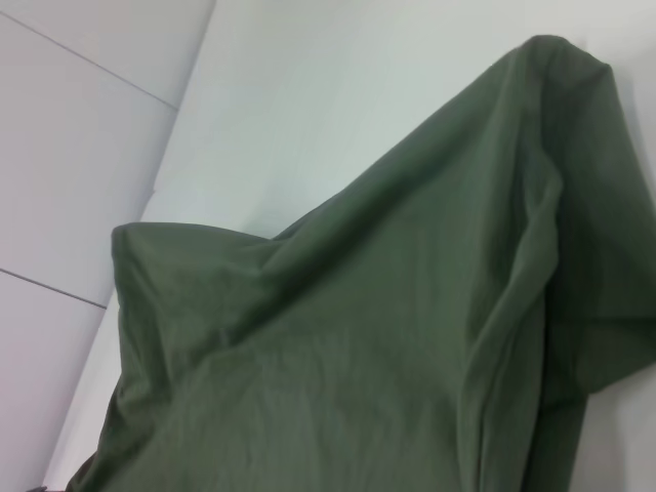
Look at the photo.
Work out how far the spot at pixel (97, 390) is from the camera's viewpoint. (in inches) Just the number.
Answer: 32.0
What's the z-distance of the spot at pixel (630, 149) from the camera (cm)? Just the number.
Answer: 24.9
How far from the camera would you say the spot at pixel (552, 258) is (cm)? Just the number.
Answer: 25.4
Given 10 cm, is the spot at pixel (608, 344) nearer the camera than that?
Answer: No
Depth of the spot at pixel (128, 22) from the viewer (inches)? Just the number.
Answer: 45.2
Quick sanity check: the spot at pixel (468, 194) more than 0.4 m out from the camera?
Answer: No
